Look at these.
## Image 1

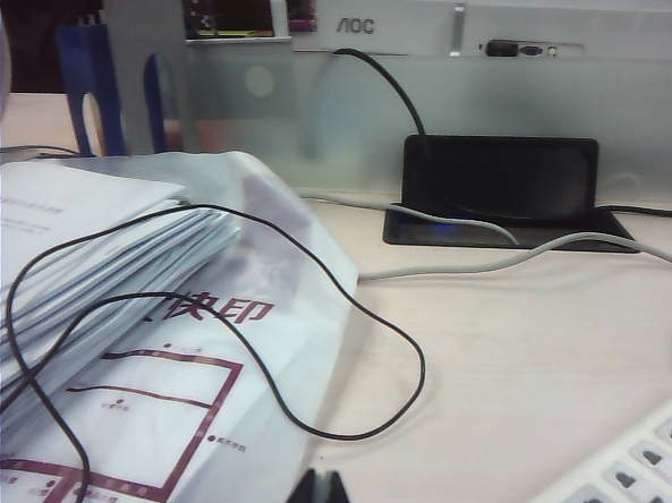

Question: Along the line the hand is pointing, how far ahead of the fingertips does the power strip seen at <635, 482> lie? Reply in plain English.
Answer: The approach-axis offset between the TCP and the power strip seen at <635, 482> is 10.0 centimeters.

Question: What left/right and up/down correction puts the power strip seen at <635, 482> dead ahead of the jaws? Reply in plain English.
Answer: The planar move that aligns the end effector with the power strip seen at <635, 482> is 13.0 centimeters right and 12.2 centimeters down.

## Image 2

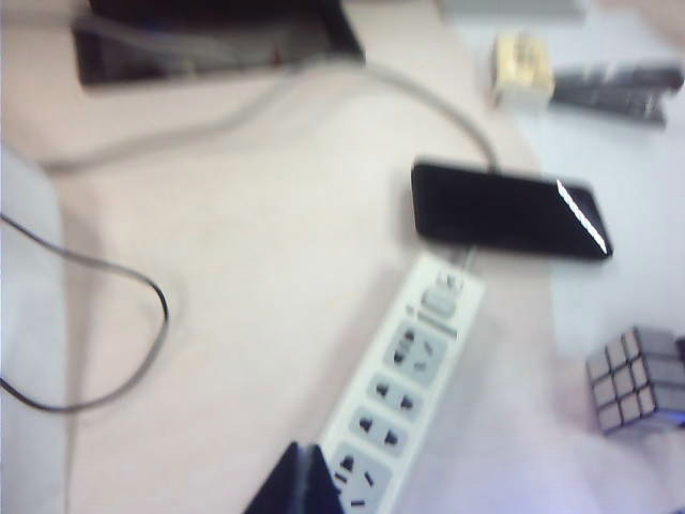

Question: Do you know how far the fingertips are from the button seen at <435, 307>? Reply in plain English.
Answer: The separation between the fingertips and the button seen at <435, 307> measures 24.4 centimeters.

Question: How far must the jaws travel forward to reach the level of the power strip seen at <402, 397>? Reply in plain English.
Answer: Depth-wise, along the approach, the power strip seen at <402, 397> lies in front of the fingers by 15.5 centimeters.

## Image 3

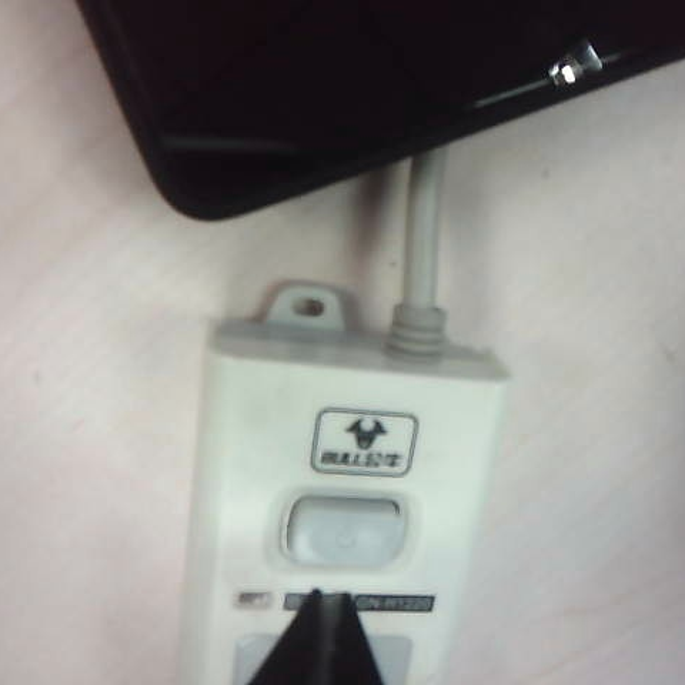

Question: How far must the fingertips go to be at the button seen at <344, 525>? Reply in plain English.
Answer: Straight-line range from the fingertips to the button seen at <344, 525>: 2.7 centimeters.

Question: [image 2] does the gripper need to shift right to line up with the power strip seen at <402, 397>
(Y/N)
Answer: Y

